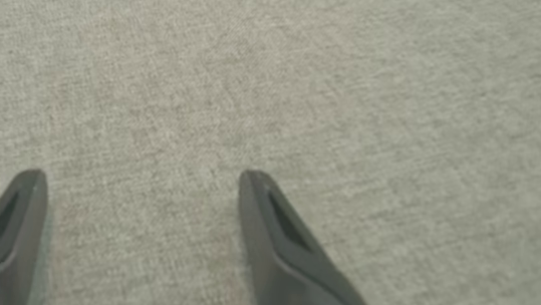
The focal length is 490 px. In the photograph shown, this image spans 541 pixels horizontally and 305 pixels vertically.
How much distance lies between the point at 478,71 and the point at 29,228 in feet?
0.423

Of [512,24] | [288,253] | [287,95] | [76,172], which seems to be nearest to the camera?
[288,253]

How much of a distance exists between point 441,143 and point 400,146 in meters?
0.011

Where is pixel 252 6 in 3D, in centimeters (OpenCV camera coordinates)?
(-0.6, -4.8, 16.6)

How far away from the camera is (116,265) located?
9.4cm

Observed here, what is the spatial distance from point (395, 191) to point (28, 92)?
9.5 centimetres

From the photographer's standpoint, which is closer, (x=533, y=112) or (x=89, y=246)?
(x=89, y=246)

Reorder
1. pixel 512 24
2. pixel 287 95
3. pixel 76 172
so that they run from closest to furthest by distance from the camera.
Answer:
1. pixel 76 172
2. pixel 287 95
3. pixel 512 24

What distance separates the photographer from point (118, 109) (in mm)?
123

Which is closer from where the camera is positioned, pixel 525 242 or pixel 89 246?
pixel 89 246

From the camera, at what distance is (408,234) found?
112 mm

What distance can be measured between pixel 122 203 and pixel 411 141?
0.236 ft

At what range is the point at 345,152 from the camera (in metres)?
0.126

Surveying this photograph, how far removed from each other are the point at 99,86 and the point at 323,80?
0.062 metres

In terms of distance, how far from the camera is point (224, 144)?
0.396 ft

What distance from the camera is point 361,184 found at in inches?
4.70

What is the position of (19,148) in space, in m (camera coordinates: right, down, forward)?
(-0.060, -0.001, 0.109)

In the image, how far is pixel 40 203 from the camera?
3.44 inches

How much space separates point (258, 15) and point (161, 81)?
1.79 inches

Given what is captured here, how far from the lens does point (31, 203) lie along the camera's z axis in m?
0.084

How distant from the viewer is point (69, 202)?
10.1 centimetres

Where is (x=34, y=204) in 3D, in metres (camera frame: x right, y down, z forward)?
(-0.044, 0.010, 0.084)

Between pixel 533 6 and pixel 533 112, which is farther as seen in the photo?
pixel 533 6
